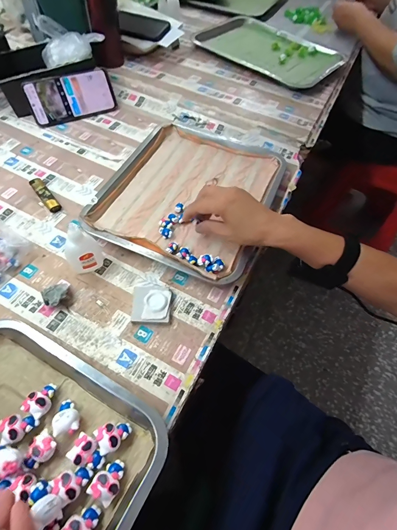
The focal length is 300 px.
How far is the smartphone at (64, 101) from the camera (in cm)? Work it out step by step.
Opposite edges: (29, 107), (112, 88)
Physical size across the view ~ 17.2 cm
Size in the image = sqrt((112 - 29)**2 + (107 - 88)**2) = 85 px
Distance = focal length * physical size / size in the image = 300 * 17.2 / 85 = 60.7 cm
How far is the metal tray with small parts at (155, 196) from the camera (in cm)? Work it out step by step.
Opposite edges: (84, 208), (243, 272)
Physical size across the view ~ 29.2 cm
Size in the image = sqrt((243 - 84)**2 + (272 - 208)**2) = 171 px
Distance = focal length * physical size / size in the image = 300 * 29.2 / 171 = 51.2 cm
